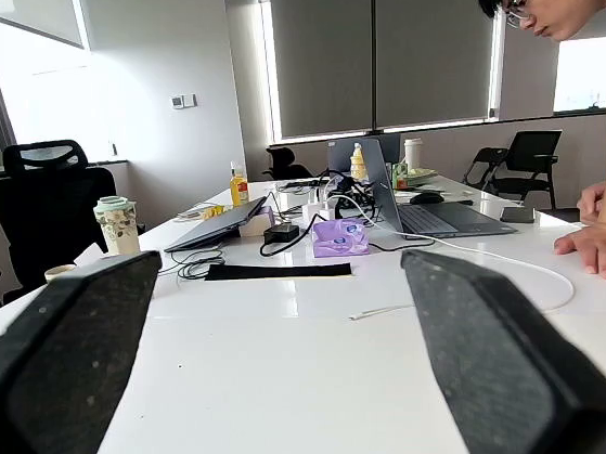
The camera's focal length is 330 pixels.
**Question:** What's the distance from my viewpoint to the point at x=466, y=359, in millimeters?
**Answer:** 70 mm

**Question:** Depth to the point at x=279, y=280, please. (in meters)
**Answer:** 0.607 m

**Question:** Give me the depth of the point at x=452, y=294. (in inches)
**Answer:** 3.0 in

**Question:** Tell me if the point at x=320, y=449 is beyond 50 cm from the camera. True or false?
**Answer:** false

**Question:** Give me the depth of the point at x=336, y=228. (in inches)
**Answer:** 27.8 in

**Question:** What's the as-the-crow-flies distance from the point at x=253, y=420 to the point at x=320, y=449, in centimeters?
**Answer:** 6.8 cm

